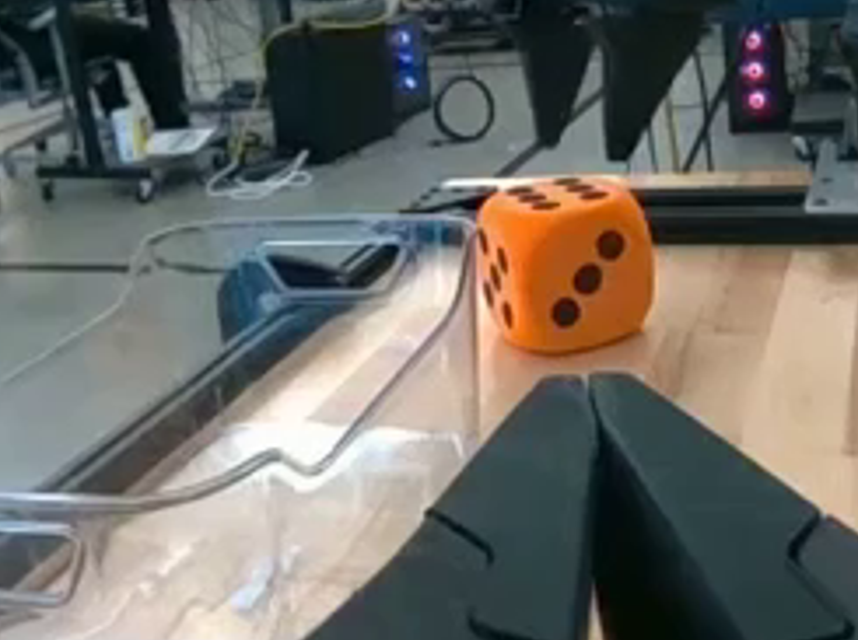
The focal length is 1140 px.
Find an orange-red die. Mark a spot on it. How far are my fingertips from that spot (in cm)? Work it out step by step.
Where the fingertips would meet: at (591, 415), depth ≈ 11.0 cm
Orange-red die: at (565, 253), depth ≈ 60.6 cm
Forward = object depth − fingertip depth = 60.6 − 11.0 = 49.6 cm
Right of the fingertips ≈ 3.2 cm
Down from the fingertips ≈ 0.0 cm
Distance = √(forward² + right² + down²) = √(49.6² + 3.2² + 0.0²) = 49.7 cm
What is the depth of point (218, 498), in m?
0.510
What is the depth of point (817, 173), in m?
0.785
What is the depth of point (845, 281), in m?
0.676
